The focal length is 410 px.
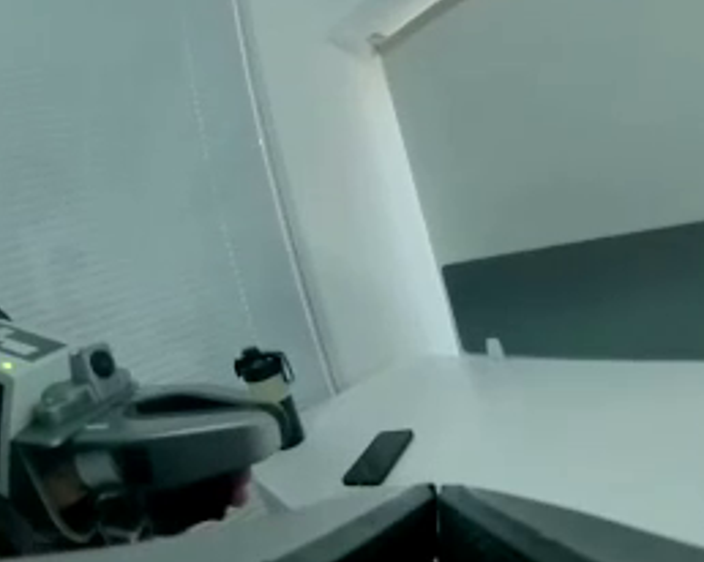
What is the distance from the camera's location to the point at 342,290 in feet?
3.649

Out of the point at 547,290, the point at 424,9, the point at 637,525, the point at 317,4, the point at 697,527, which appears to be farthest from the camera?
the point at 317,4

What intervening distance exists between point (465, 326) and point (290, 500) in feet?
1.883

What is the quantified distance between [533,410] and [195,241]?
2.605 feet

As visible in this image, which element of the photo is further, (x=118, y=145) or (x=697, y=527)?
(x=118, y=145)

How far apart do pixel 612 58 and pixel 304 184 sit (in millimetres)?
791

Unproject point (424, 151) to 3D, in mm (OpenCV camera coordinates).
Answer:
(201, -376, 1148)

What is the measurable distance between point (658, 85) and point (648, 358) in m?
0.543

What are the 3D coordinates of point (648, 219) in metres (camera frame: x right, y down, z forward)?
(0.606, -0.131, 0.709)

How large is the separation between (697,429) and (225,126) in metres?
1.130

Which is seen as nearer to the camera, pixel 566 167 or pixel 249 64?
pixel 566 167

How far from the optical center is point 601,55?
69.5 centimetres

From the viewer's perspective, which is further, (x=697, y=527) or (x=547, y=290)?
(x=547, y=290)

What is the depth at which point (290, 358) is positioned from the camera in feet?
3.400

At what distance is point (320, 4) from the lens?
1.133 meters

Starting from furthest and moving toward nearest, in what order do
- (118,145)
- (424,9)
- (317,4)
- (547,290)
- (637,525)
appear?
(317,4) > (424,9) > (118,145) > (547,290) > (637,525)

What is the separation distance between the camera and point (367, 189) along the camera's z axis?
117.0 centimetres

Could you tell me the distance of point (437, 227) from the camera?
1.181 metres

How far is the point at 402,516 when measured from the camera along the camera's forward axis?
89mm

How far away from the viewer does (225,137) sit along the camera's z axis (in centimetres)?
99.9

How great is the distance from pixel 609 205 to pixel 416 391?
1.968ft

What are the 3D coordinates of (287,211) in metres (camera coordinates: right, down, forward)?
(-0.167, -0.178, 1.067)

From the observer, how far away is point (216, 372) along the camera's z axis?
3.077 feet
